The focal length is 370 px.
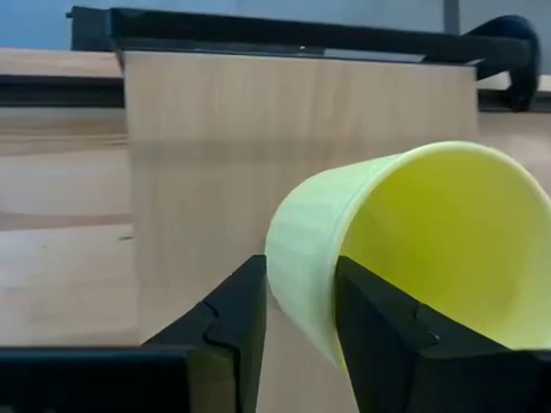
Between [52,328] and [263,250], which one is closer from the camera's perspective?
[263,250]

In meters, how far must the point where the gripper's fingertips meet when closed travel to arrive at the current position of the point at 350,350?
0.027

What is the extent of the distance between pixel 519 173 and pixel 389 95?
10.2cm

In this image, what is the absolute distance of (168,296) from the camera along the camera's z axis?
0.178 m

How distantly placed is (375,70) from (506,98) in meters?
0.270

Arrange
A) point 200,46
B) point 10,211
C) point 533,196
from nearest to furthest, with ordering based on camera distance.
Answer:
1. point 533,196
2. point 200,46
3. point 10,211

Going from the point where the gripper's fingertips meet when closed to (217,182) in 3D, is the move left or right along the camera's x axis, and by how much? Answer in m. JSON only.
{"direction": "left", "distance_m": 0.037}

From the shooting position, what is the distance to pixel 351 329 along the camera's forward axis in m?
0.088

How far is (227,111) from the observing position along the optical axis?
0.185 metres

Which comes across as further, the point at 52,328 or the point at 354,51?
the point at 52,328

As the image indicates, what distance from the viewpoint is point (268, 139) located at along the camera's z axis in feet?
0.623

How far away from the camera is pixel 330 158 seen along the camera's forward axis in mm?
198

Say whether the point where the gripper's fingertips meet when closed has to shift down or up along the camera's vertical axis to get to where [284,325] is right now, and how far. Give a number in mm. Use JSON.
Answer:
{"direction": "down", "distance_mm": 42}

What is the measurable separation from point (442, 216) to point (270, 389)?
4.80 inches

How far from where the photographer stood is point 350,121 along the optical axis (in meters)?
0.201

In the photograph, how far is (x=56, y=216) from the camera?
0.296 metres

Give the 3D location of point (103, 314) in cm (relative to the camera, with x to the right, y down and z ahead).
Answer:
(-14.3, 9.0, 30.5)

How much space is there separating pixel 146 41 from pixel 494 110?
38.3 centimetres

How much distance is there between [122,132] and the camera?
0.309 m

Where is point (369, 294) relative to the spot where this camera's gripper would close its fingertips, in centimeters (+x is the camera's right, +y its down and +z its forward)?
(1.1, -0.1, -3.0)

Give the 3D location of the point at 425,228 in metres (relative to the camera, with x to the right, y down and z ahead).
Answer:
(0.063, 0.009, 0.156)

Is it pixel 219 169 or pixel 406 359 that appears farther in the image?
pixel 219 169

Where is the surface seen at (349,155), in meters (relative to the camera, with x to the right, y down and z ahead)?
(0.040, -0.027, 0.201)

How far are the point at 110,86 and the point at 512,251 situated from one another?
0.968 ft

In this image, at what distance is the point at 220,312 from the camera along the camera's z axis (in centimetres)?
6.9

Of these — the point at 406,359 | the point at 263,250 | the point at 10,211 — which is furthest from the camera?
the point at 10,211

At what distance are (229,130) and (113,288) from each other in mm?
197
